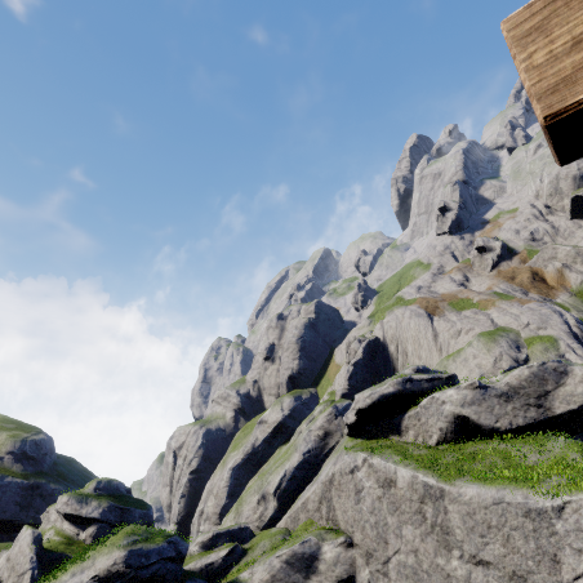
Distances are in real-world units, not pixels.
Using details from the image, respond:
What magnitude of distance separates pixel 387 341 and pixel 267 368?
1035 inches

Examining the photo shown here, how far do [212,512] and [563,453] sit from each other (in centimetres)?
4756

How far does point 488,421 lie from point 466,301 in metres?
34.3

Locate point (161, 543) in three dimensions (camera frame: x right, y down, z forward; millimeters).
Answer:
(-8780, 17088, 25903)

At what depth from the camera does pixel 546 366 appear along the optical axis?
106 feet

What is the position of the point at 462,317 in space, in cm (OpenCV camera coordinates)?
(2252, 389, 5736)

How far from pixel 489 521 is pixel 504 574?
2340mm

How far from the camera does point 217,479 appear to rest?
2359 inches

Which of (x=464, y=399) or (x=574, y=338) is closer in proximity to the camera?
(x=464, y=399)

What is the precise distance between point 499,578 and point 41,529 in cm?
3800

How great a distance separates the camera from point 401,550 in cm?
2582

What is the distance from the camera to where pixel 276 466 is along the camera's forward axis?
44.4 m

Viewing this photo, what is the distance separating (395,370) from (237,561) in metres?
34.2

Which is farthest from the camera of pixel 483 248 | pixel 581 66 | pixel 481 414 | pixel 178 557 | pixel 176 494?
pixel 483 248

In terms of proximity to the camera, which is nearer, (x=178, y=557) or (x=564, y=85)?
(x=564, y=85)

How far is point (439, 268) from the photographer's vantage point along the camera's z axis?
80881 millimetres

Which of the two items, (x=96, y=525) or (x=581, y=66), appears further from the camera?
(x=96, y=525)

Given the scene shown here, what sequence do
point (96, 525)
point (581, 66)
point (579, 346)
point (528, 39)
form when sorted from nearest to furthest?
point (581, 66), point (528, 39), point (96, 525), point (579, 346)

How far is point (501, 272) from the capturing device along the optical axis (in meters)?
69.9

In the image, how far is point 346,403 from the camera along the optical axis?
5002 cm

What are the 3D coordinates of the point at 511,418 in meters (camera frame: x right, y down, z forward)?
(15.46, 9.20, 30.21)

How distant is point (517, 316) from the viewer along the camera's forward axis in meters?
52.2

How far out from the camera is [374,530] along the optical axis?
1094 inches
